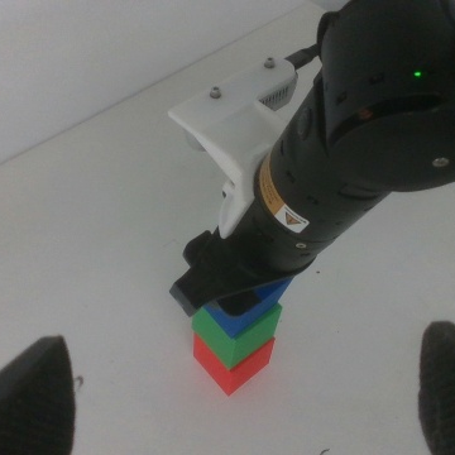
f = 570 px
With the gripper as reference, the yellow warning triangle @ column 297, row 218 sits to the right.
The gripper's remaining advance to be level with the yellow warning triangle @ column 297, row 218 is 14.9 centimeters.
